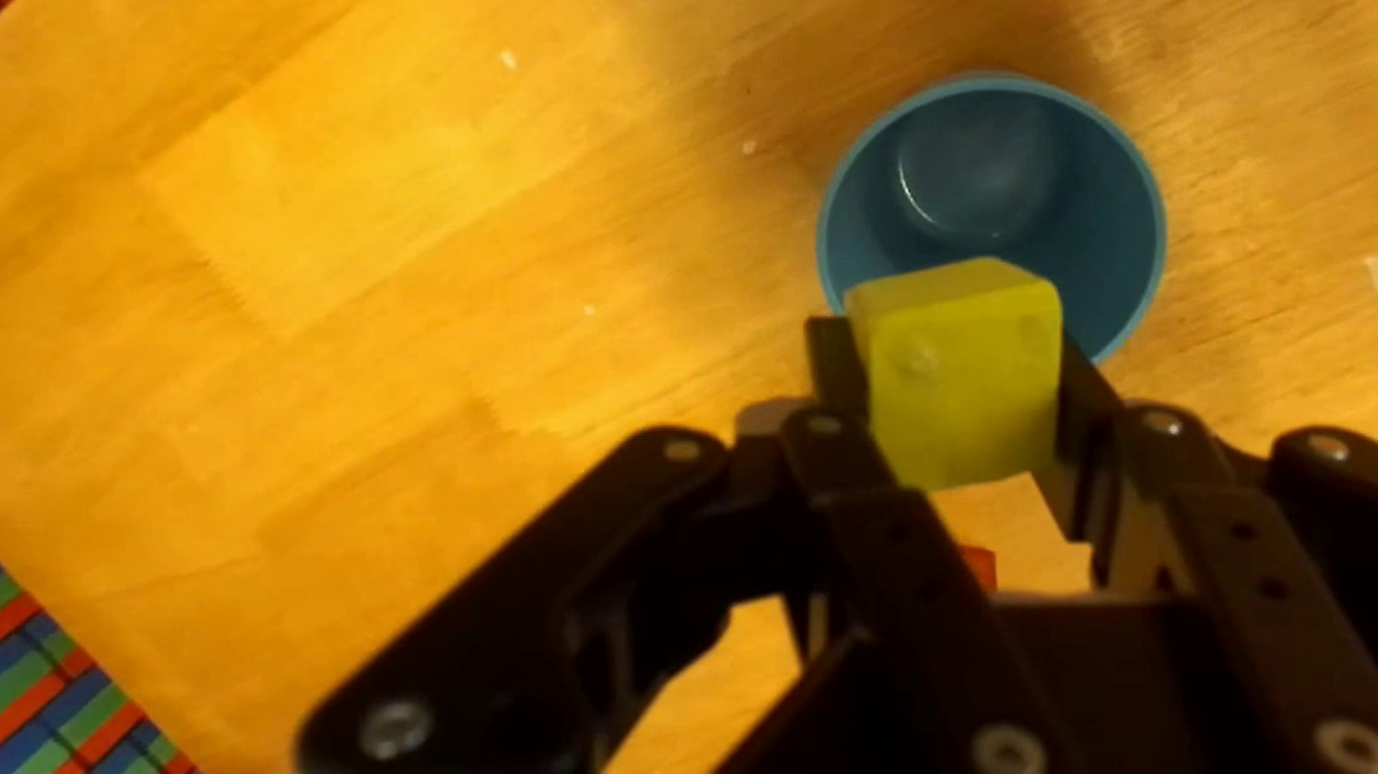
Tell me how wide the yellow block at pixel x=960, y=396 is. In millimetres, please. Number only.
29
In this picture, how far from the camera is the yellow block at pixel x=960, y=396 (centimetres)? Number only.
14.4
